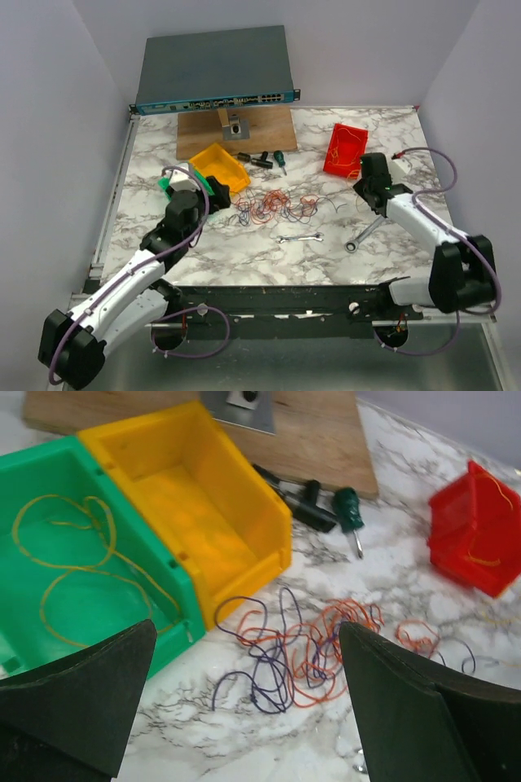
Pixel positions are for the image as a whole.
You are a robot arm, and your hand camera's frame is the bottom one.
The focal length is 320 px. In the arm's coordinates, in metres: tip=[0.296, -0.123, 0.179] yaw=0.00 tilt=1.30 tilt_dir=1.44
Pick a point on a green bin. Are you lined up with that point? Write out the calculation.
Green bin: pixel (32, 464)
Going straight down, the gripper lands at: (179, 676)
Offset right in the picture ≈ -0.130 m
Offset up in the picture ≈ 0.127 m
Picture right, in the arm's axes = (cos(yaw), sin(yaw)) = (cos(0.00), sin(0.00)) = (1.000, 0.000)
Picture up, in the arm's axes = (-sin(yaw), cos(yaw)) = (0.000, 1.000)
Move = offset right * picture right + offset up * picture up = -0.130 * (1.000, 0.000) + 0.127 * (0.000, 1.000) = (-0.130, 0.127) m
Goal = tip + move = (0.296, -0.123) + (-0.130, 0.127) = (0.166, 0.004) m
Distance to move = sqrt((-0.130)^2 + 0.127^2) = 0.182 m
Lined up (within 0.02 m)? 0.182 >= 0.02, so no
